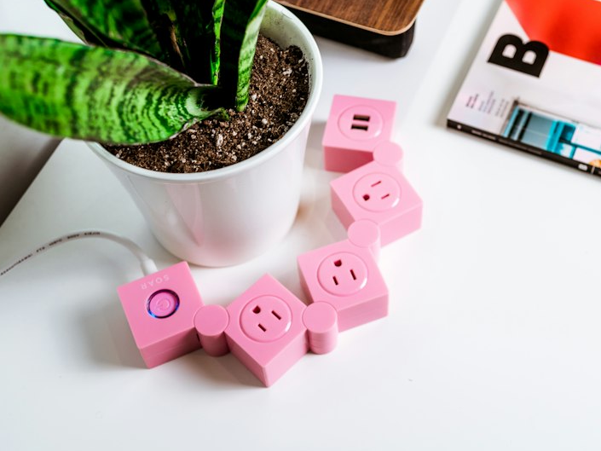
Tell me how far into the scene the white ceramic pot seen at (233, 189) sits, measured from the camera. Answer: 27.7 in
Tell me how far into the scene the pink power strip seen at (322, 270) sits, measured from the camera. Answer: 30.0 in
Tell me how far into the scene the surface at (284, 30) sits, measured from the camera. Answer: 30.1 in
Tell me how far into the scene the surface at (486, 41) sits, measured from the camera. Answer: 36.0 in
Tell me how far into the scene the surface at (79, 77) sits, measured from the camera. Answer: 20.9 in
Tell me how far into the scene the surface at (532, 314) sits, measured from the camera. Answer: 30.4 in
